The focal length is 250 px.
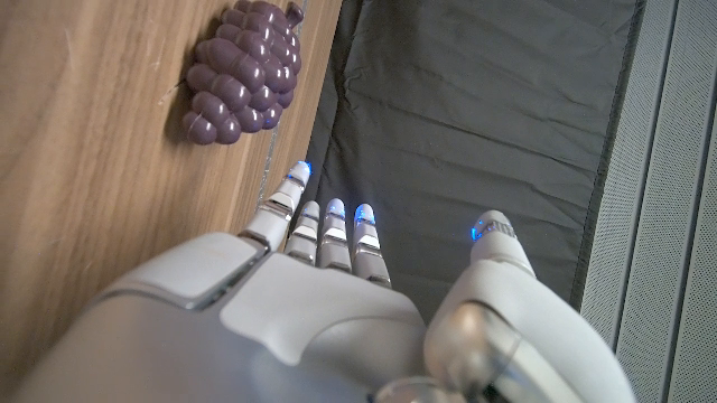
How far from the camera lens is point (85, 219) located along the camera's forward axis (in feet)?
0.389

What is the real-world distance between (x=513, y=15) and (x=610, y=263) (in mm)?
1198

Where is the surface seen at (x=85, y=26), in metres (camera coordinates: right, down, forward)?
(-0.112, -0.069, 0.101)

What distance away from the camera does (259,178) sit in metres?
0.334

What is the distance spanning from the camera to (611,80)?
71.1cm

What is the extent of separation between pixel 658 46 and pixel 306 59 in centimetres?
184.6

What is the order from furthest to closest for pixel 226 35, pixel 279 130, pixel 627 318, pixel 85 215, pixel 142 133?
pixel 627 318 > pixel 279 130 > pixel 226 35 > pixel 142 133 > pixel 85 215

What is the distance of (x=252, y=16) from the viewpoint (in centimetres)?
16.6

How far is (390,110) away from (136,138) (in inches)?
22.92

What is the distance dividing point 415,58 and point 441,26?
0.111 meters

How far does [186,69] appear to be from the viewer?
6.32 inches

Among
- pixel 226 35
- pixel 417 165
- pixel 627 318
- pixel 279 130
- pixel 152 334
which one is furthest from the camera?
pixel 627 318

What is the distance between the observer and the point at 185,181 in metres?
0.185

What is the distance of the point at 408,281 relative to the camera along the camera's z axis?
25.61 inches

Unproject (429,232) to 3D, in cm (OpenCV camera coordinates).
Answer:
(17.6, 5.3, 65.5)

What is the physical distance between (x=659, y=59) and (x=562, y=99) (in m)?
1.145

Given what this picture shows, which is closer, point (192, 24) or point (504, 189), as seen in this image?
point (192, 24)

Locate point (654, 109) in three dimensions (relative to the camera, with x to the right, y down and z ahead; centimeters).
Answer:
(145.0, -46.5, 123.7)

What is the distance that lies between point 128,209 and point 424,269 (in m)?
0.608

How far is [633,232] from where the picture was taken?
1219 mm

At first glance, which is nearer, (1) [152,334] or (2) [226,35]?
(1) [152,334]

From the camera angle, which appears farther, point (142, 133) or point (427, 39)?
point (427, 39)

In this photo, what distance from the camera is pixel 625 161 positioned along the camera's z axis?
1.219m
